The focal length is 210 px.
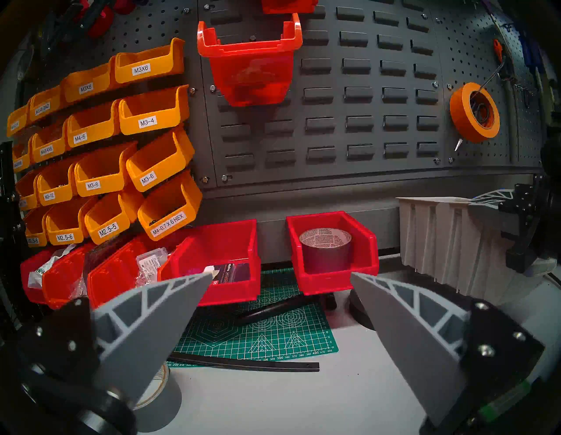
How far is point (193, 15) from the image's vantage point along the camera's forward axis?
0.968 ft

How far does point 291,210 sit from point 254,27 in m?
0.334

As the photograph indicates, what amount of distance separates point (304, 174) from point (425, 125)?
0.257 meters

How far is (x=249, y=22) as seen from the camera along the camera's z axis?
0.306m

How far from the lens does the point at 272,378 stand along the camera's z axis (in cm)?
25.1

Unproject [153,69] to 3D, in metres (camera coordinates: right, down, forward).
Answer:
(-0.174, -0.204, 0.252)

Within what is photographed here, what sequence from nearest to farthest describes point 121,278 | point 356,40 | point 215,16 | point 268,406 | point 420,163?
point 268,406 → point 121,278 → point 215,16 → point 356,40 → point 420,163

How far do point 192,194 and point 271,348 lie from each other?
0.261 metres

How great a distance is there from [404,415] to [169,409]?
0.258 meters

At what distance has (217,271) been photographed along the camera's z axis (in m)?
0.317

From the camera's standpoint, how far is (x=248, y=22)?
1.004ft

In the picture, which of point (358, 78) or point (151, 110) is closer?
point (151, 110)

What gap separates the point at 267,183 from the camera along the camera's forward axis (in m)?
0.390

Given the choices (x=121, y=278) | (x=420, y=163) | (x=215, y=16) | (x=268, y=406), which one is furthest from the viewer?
(x=420, y=163)

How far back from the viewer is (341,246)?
296 mm

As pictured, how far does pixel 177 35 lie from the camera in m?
0.303

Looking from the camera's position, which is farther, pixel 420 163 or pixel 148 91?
pixel 420 163

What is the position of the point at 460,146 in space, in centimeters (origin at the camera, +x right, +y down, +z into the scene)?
(38.2, -15.3, 39.3)

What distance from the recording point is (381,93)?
35.6 cm

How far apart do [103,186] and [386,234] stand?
0.490m

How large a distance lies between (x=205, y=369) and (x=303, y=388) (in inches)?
5.32

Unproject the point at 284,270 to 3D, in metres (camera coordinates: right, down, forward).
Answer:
(0.010, 0.123, 0.504)
